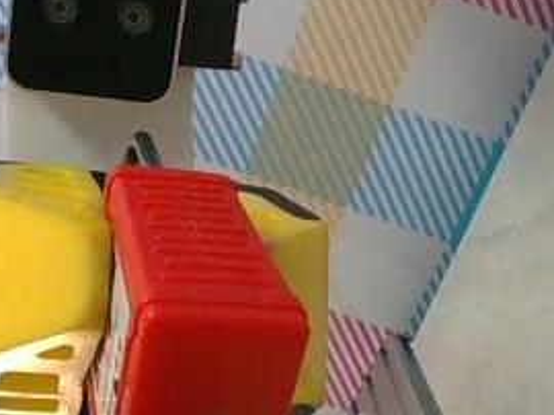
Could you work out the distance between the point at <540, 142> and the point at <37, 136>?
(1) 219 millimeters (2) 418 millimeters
(2) 418 millimeters
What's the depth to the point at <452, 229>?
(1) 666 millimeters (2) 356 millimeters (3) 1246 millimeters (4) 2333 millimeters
(1) 666 millimeters
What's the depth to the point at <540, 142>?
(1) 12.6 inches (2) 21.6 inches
(2) 21.6 inches
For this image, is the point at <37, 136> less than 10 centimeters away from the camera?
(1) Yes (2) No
(2) No
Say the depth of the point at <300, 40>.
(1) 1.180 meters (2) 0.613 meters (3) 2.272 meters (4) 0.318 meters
(2) 0.613 meters
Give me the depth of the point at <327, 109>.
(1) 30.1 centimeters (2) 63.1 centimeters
(2) 63.1 centimeters
